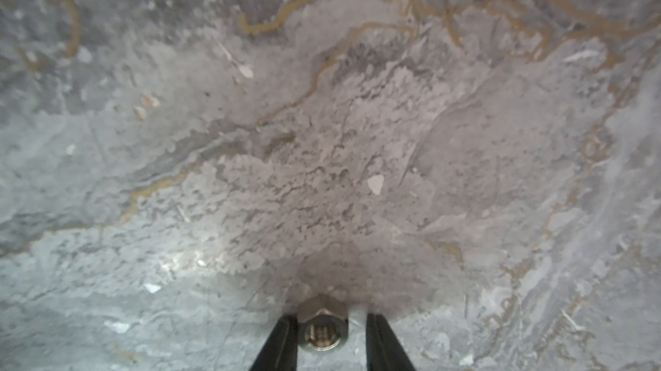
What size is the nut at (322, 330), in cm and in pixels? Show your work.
Actual size ≈ 1.8 cm
Edge pixels: (322, 294), (322, 351)
Size in pixels = 351 - 294 = 57 px
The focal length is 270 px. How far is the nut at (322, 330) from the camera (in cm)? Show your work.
Distance from the camera = focal length · actual size / size in pixels = 270 · 1.8 / 57 = 8.5 cm
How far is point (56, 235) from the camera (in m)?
0.076
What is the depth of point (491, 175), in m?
0.085
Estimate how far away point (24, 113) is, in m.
0.066
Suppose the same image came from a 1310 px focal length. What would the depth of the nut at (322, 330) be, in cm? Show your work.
Distance from the camera = focal length · actual size / size in pixels = 1310 · 1.8 / 57 = 41.4 cm
